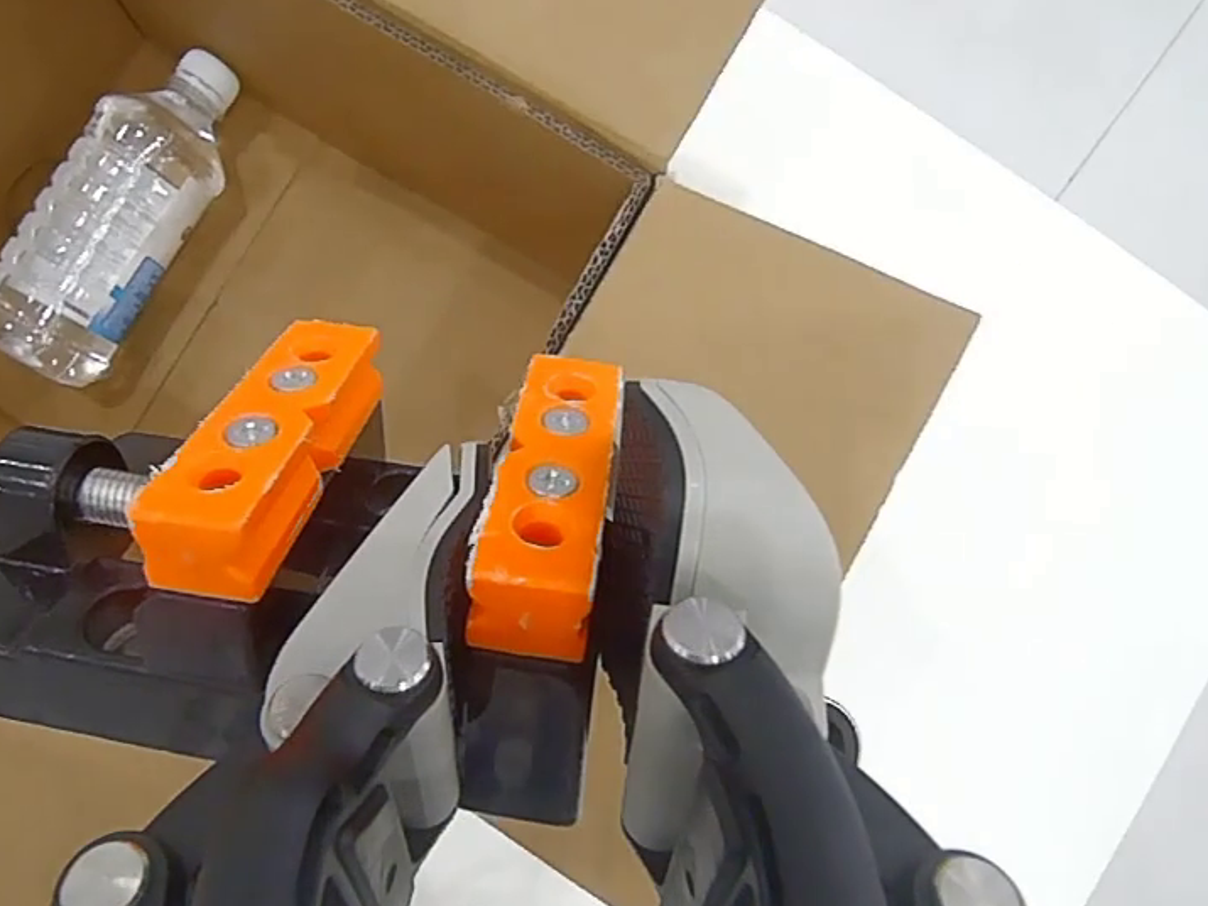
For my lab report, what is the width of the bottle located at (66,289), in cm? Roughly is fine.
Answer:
7 cm
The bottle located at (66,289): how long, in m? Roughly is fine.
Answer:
0.19 m
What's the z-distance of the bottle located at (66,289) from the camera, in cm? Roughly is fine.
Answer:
40 cm
